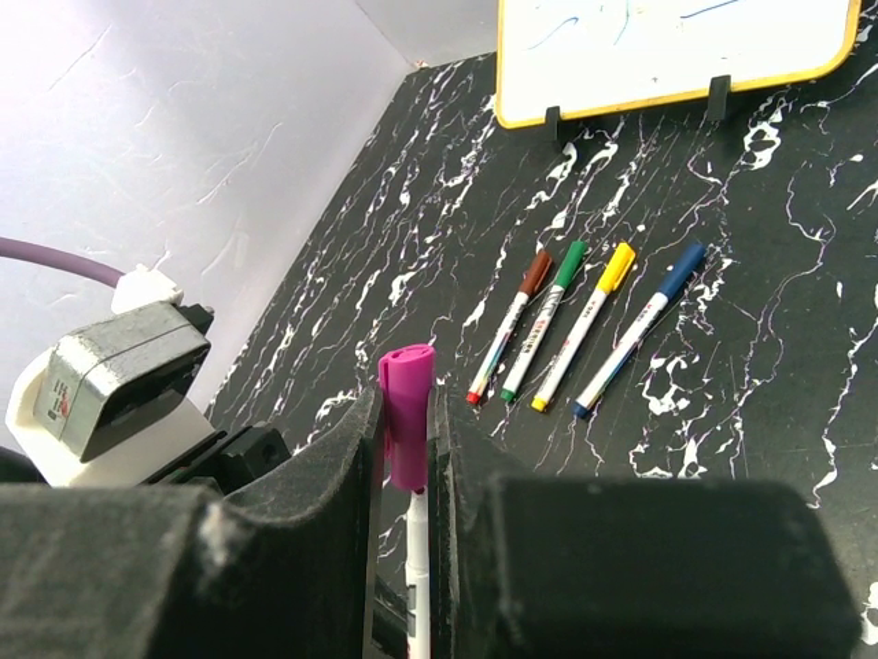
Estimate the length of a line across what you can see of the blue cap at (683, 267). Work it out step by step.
Actual span ≈ 4.2 cm
Edge pixels: (664, 294), (701, 244)
Span in pixels = √((701 − 664)² + (294 − 244)²) = 62 px
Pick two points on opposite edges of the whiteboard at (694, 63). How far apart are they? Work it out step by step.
Actual span ≈ 29.2 cm
Edge pixels: (498, 63), (838, 63)
Span in pixels = 838 − 498 = 340 px
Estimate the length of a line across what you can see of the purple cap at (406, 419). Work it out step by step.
Actual span ≈ 4.0 cm
Edge pixels: (406, 348), (406, 489)
Span in pixels = 489 − 348 = 141 px
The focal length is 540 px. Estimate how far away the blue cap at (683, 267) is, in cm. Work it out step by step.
Depth = focal length × actual span / span in pixels = 540 × 4.2 / 62 = 36.6 cm
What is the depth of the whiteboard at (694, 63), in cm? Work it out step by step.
Depth = focal length × actual span / span in pixels = 540 × 29.2 / 340 = 46.4 cm
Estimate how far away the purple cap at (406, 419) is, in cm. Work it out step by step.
Depth = focal length × actual span / span in pixels = 540 × 4.0 / 141 = 15.3 cm
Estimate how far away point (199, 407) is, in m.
0.73
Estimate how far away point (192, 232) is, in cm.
70.6
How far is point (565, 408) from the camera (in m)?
0.38
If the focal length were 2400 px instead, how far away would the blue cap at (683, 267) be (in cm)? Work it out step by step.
Depth = focal length × actual span / span in pixels = 2400 × 4.2 / 62 = 162.6 cm
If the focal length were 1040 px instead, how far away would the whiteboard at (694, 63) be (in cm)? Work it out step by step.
Depth = focal length × actual span / span in pixels = 1040 × 29.2 / 340 = 89.3 cm
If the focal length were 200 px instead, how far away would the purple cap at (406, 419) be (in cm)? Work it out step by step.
Depth = focal length × actual span / span in pixels = 200 × 4.0 / 141 = 5.7 cm
